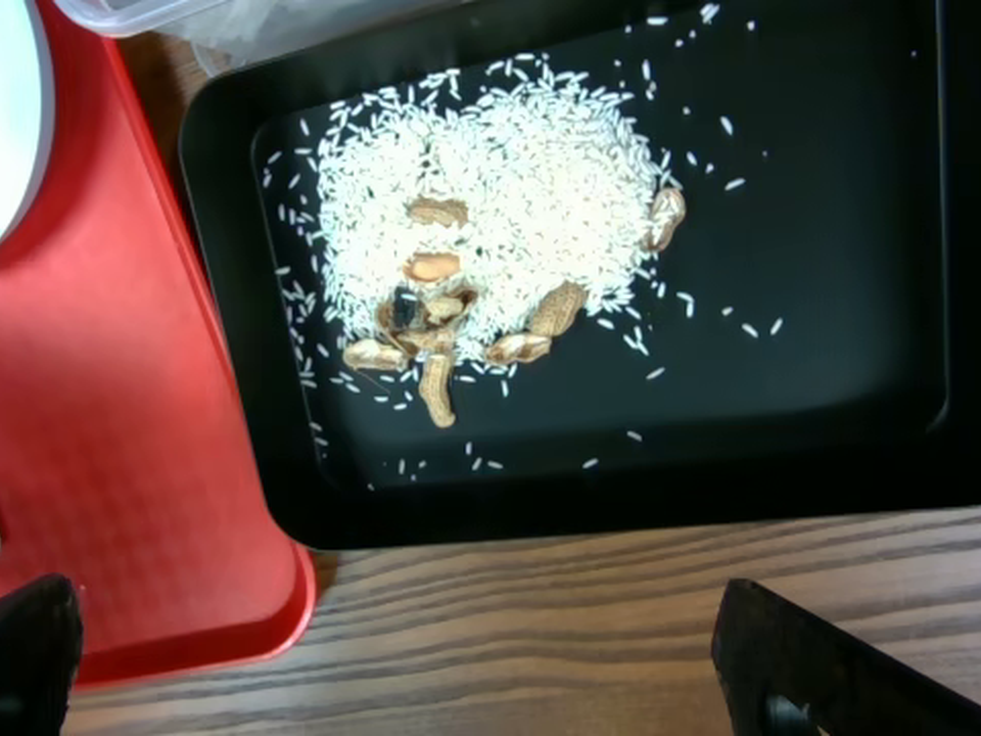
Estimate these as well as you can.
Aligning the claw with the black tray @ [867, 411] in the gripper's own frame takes 18 cm right and 5 cm down.
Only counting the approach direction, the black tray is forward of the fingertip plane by 15 cm.
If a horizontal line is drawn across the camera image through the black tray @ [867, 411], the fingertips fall below it.
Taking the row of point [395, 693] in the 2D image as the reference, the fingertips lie above it.
